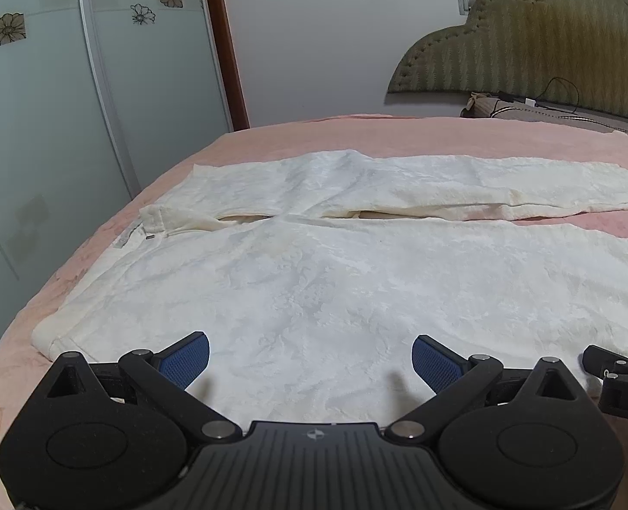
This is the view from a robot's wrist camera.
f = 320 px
Work out how far the spot at pixel (313, 40) is from the camera's viewpoint. I need it in cm. 141.6
Guess how far the spot at pixel (392, 330) is from the lens. I need it in cm. 22.4
What's the distance from my viewpoint to the spot at pixel (425, 279)? I need it in cm. 26.4
What depth would a depth sensor at the camera report for the spot at pixel (162, 259)? I need it in cm. 33.2
